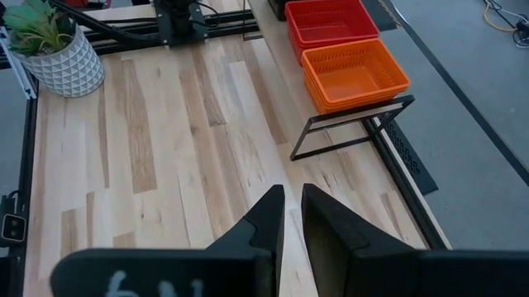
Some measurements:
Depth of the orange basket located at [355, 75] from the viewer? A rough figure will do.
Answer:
About 0.51 m from the camera.
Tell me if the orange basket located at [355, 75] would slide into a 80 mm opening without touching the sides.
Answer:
nope
